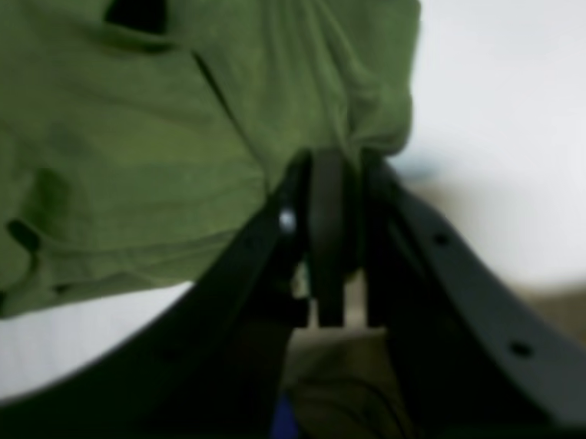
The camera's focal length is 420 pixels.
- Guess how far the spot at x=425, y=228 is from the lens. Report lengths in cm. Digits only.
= 8.2
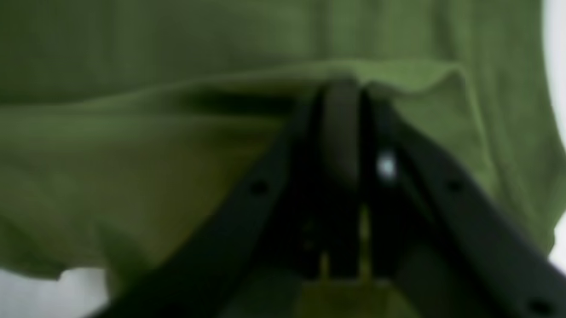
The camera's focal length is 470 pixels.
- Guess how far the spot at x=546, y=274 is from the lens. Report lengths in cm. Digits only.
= 5.9
